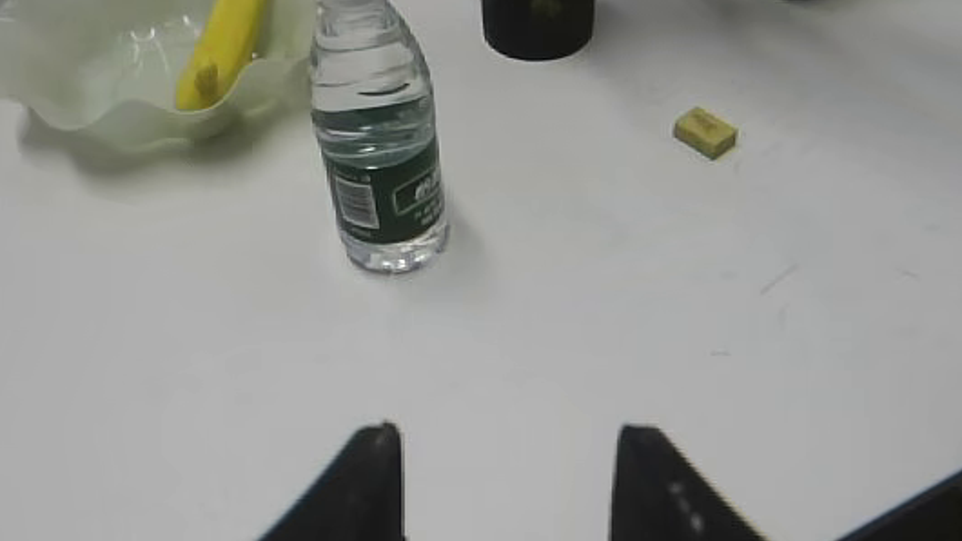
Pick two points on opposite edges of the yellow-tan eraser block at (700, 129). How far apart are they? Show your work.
Real size ~ 3.4 cm
Endpoints: (680, 118), (730, 147)
Size in the image = sqrt((730 - 680)**2 + (147 - 118)**2) = 58 px
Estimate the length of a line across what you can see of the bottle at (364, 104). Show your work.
Real size ~ 5.4 cm
Endpoints: (313, 111), (432, 97)
Size in the image = sqrt((432 - 313)**2 + (111 - 97)**2) = 120 px
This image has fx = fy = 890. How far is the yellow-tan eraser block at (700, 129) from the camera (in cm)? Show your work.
Depth = focal length * real size / size in the image = 890 * 3.4 / 58 = 52.2 cm
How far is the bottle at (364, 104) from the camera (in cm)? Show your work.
Depth = focal length * real size / size in the image = 890 * 5.4 / 120 = 40.0 cm
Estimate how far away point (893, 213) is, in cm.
48.8
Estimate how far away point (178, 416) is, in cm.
41.8
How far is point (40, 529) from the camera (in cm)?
38.2
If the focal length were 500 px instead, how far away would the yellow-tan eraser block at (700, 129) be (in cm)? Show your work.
Depth = focal length * real size / size in the image = 500 * 3.4 / 58 = 29.3 cm
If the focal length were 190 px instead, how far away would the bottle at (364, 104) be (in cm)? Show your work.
Depth = focal length * real size / size in the image = 190 * 5.4 / 120 = 8.6 cm
